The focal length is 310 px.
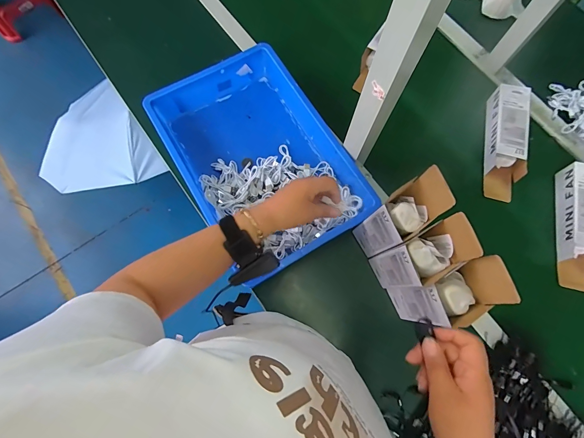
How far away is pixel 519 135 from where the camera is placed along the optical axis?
64.2 cm

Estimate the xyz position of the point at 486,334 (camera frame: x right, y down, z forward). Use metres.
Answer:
(0.368, 0.218, 0.586)

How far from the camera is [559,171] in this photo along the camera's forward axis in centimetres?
67.0

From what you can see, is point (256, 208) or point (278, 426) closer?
point (278, 426)

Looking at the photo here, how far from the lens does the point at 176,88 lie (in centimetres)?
64.0

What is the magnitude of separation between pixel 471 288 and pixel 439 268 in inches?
1.98

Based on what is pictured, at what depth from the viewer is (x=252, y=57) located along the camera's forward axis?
67.2 centimetres

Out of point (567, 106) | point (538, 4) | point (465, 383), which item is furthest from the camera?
point (567, 106)

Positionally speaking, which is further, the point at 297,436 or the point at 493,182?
the point at 493,182

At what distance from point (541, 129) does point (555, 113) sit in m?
0.041

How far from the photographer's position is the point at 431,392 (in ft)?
0.994

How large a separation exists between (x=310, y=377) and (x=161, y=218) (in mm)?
1482

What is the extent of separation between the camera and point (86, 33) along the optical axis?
0.776 m

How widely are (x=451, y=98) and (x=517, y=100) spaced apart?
7.66 inches

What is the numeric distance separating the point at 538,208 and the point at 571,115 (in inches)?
9.15

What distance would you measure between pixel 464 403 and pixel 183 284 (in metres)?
0.328

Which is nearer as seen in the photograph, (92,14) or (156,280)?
(156,280)

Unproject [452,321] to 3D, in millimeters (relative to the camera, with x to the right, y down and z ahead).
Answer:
(223, 143, 432)

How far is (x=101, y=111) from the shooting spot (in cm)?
103.1

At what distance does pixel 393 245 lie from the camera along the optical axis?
48.7 cm

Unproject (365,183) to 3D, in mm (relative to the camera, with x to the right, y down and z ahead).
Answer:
(138, -67, 582)

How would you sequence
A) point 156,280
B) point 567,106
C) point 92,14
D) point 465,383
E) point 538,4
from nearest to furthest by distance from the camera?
point 465,383
point 156,280
point 538,4
point 567,106
point 92,14

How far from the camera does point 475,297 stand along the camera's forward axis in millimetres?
433
